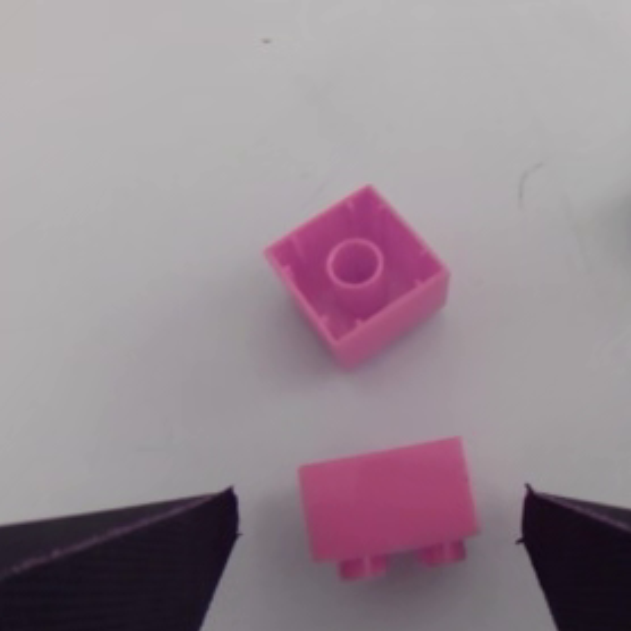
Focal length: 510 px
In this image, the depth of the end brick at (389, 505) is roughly 9.1 centimetres.
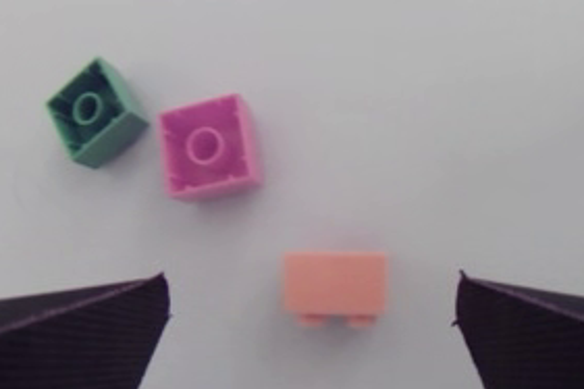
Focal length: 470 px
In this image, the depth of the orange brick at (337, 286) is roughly 13.9 centimetres.
